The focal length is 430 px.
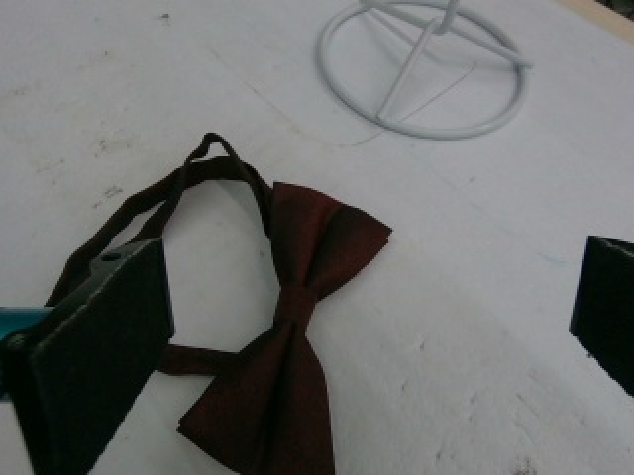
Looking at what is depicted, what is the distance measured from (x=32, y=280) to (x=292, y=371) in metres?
0.124

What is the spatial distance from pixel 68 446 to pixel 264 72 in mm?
245

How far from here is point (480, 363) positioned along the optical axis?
0.600 ft

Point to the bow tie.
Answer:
(302,327)

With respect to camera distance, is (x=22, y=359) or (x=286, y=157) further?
(x=286, y=157)

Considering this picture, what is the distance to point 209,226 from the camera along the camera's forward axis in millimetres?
210

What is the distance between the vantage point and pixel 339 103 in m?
0.258

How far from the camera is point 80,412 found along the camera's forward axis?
0.064 m

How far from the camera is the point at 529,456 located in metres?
0.166

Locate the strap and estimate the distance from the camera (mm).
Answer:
[175,189], 211 mm

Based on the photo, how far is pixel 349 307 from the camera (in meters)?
0.192

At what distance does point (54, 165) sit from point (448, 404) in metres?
0.222

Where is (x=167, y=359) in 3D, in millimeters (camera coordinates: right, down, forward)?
(-59, 48, 170)

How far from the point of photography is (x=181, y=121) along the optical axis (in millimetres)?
243

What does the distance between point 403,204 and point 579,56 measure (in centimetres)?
19.2

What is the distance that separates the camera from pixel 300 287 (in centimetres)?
17.6

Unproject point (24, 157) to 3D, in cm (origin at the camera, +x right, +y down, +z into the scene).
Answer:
(-15.2, -4.2, 22.5)

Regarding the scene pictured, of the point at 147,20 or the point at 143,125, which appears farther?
the point at 147,20
